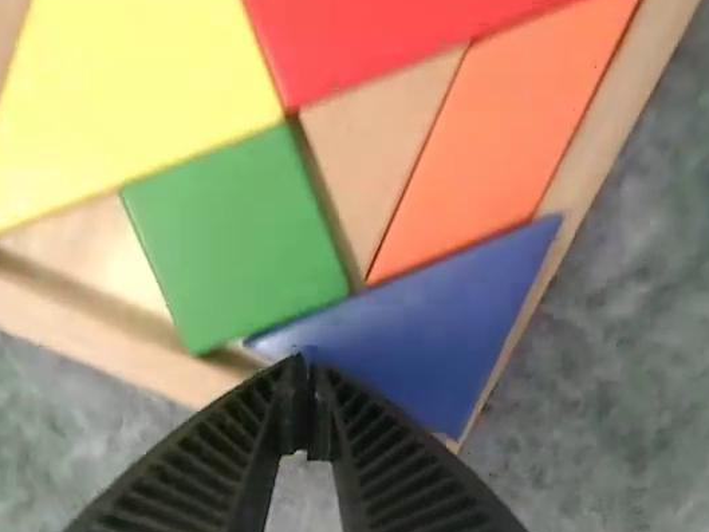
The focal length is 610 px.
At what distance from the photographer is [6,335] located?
131mm

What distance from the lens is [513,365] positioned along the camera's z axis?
0.138m

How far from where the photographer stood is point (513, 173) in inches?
4.75

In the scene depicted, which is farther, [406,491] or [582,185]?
[582,185]

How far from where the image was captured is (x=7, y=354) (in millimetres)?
132

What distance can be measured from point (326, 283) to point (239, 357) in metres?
0.027

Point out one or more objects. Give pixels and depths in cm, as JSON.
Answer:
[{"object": "green square", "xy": [240, 235], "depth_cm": 11.9}, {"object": "red triangle", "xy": [406, 10], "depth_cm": 11.3}, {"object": "dark blue triangle", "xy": [426, 330], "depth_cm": 12.5}, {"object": "orange parallelogram", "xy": [499, 134], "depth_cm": 11.9}, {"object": "yellow triangle", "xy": [111, 82], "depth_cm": 11.3}]

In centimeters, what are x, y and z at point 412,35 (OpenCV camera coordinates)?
(1.1, -4.3, 11.4)

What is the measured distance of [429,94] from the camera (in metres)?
0.117

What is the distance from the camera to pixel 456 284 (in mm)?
123

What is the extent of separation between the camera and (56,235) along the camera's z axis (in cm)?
12.6

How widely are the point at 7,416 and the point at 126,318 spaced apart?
0.126ft

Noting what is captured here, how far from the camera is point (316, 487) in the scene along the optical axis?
141 millimetres

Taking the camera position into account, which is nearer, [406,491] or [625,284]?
[406,491]

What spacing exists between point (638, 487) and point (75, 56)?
152 mm

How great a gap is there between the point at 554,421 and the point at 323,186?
0.248 ft

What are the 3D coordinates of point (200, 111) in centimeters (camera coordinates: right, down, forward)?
(-2.9, -2.9, 11.5)

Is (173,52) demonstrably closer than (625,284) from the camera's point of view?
Yes
